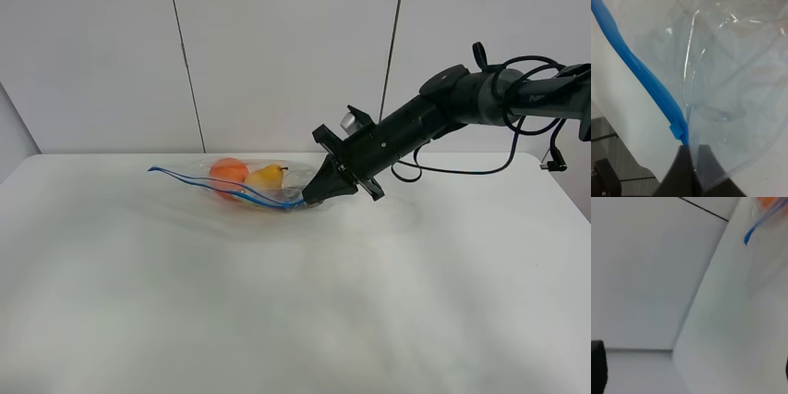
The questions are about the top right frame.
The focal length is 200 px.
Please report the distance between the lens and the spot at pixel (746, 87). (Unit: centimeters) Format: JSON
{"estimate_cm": 22.1}
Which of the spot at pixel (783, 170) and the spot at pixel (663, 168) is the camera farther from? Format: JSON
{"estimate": "spot at pixel (663, 168)"}
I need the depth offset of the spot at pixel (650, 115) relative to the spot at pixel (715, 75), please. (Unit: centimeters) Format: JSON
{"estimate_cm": 9.6}
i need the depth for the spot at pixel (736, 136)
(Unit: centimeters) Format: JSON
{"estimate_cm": 23.3}
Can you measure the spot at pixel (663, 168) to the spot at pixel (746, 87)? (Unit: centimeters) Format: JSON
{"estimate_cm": 19.8}
